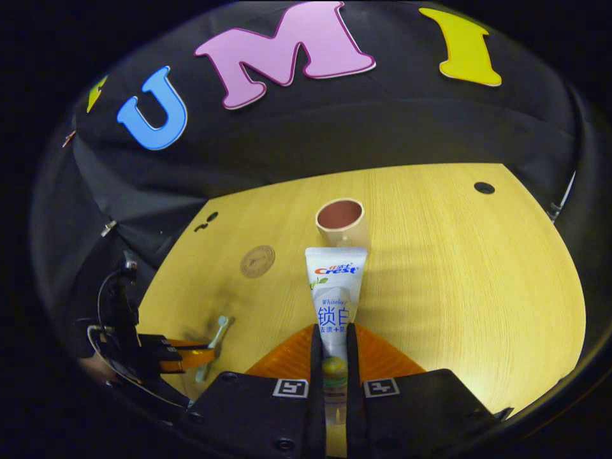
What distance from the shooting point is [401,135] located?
16.38 inches

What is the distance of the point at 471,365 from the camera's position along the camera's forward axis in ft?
0.450

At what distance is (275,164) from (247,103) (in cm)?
23.6

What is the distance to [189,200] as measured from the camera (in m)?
0.784

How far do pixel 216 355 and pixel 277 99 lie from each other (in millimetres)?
621

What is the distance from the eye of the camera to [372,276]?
0.311m

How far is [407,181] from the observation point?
1.504ft

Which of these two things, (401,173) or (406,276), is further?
(401,173)

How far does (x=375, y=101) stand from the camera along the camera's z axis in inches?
13.73

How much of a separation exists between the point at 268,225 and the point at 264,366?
465 millimetres

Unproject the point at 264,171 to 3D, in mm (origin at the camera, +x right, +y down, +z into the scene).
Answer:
(-135, -207, 613)

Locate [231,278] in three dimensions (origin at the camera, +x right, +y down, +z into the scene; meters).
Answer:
(-0.174, 0.126, 0.436)

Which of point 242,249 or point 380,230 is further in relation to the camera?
point 242,249

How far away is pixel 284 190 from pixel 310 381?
0.613 meters

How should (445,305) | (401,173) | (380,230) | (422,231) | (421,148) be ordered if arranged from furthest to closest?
1. (401,173)
2. (421,148)
3. (380,230)
4. (422,231)
5. (445,305)

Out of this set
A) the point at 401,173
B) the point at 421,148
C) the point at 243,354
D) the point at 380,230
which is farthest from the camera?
the point at 401,173

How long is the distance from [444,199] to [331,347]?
0.418 m

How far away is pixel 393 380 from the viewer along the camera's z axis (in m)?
0.059

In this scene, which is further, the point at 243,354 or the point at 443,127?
the point at 443,127

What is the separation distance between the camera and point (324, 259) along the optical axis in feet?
0.516

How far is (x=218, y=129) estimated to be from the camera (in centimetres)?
46.2

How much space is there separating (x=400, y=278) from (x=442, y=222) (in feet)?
0.525

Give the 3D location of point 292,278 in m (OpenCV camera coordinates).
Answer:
(-0.026, 0.103, 0.372)
